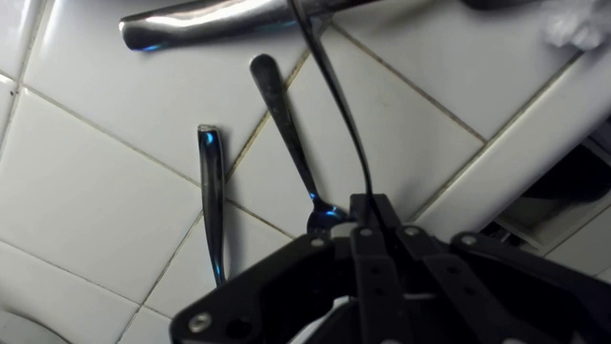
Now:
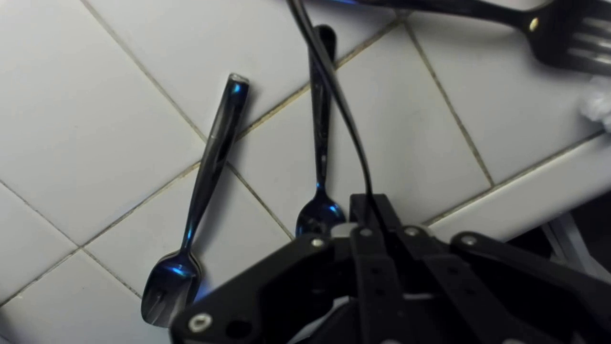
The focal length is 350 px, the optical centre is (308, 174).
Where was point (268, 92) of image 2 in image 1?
[237, 130]
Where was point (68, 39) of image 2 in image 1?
[67, 143]
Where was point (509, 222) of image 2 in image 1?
[518, 172]
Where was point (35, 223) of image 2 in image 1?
[101, 295]
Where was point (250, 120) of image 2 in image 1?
[232, 158]
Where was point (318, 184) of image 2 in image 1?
[312, 195]
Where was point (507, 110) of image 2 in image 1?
[468, 65]
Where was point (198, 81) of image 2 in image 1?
[177, 141]
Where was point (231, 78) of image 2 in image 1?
[200, 130]
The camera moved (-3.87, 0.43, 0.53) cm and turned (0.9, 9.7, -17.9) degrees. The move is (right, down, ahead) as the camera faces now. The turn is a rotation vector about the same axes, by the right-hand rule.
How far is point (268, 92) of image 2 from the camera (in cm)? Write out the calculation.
Same point in image 1: (237, 130)
Lens distortion: small
Corrected for the turn = (237, 130) rotated by (-0.9, -9.7, 17.9) degrees = (191, 104)
Shift in x = 191 - 268 = -77 px
Pixels from centre = 191 - 308 = -117 px
Depth = (focal length × move right - pixels from centre × move ahead) / shift = (350 × (-3.87) - (-117) × 0.53) / (-77) = (-1354.5 - (-62.01)) / (-77) = -1292.49 / (-77) = 16.8 cm
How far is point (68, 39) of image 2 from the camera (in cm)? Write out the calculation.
Same point in image 1: (67, 143)
Lens distortion: small
Corrected for the turn = (67, 143) rotated by (-0.9, -9.7, 17.9) degrees = (-6, 52)
Shift in x = -6 - 68 = -74 px
Pixels from centre = -6 - 308 = -314 px
Depth = (focal length × move right - pixels from centre × move ahead) / shift = (350 × (-3.87) - (-314) × 0.53) / (-74) = (-1354.5 - (-166.42)) / (-74) = -1188.08 / (-74) = 16.1 cm
